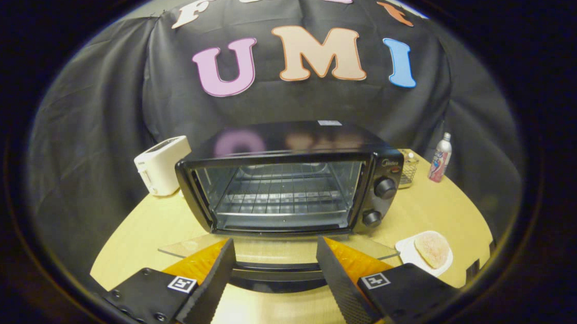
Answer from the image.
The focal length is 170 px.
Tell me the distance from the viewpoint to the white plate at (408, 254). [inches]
8.2 in

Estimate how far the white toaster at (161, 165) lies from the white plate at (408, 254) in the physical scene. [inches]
26.0 in

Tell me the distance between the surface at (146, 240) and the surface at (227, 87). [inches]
26.7 in

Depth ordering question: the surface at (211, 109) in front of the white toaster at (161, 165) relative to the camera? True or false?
False

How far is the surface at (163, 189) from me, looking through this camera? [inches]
16.5 in

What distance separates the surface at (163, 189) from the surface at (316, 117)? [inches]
25.0 in

